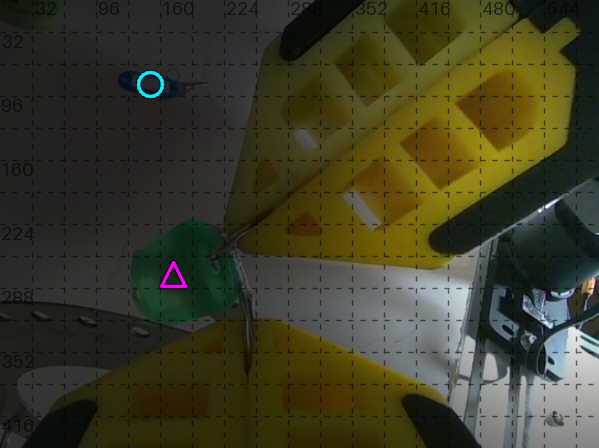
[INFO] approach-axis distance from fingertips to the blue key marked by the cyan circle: 12 in
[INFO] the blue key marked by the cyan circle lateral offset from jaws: Left: 3 in
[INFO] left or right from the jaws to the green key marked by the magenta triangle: Left
